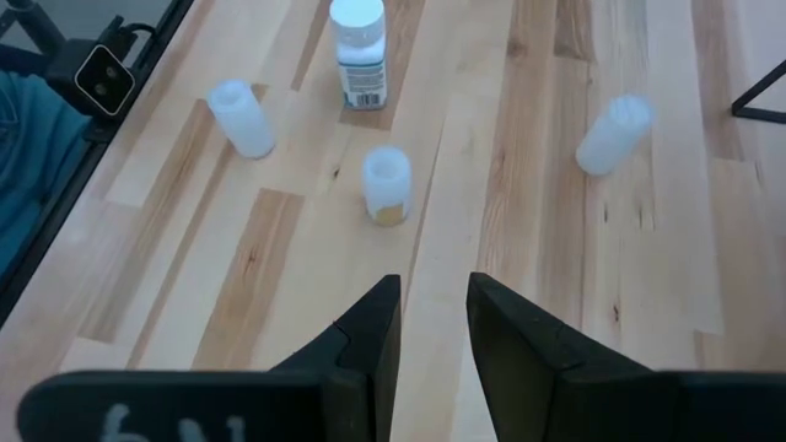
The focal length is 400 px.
Guess how far the Melatonin bottle is from the lens.
Answer: It's 29.4 centimetres away.
Guess how far the pale bottle is from the lens.
Answer: It's 28.9 centimetres away.
will need to grip the pale bottle, how wide is it
Answer: My estimate is 3.3 centimetres.
Can you estimate how long the pale bottle is?
Answer: It measures roughly 6.4 centimetres.
Distance between the Melatonin bottle seen at (357, 49) and the pale bottle seen at (241, 119) please
Answer: That's roughly 9.9 centimetres.
